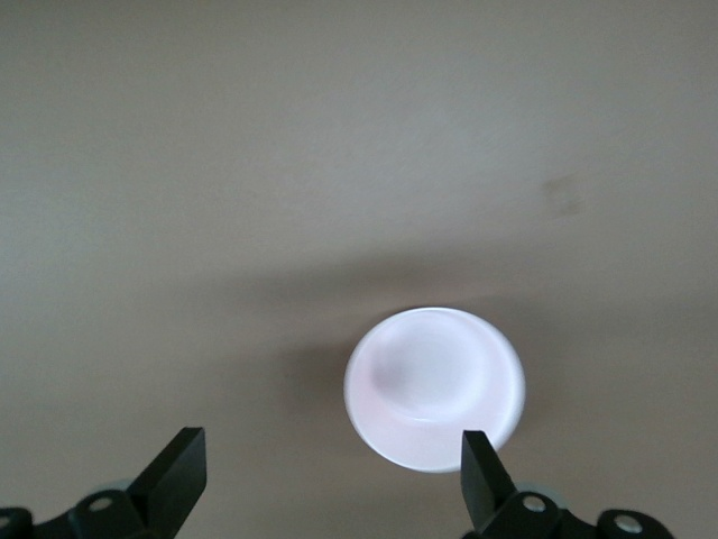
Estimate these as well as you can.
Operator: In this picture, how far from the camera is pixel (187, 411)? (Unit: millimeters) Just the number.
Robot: 355
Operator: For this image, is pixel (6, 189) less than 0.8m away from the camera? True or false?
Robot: True
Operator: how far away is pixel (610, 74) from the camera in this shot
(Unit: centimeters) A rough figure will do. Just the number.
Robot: 31
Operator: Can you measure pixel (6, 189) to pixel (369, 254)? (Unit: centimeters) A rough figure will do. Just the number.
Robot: 29
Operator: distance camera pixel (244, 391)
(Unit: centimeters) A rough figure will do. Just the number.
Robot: 35
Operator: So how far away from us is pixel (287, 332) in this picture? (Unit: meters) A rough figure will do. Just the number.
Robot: 0.34
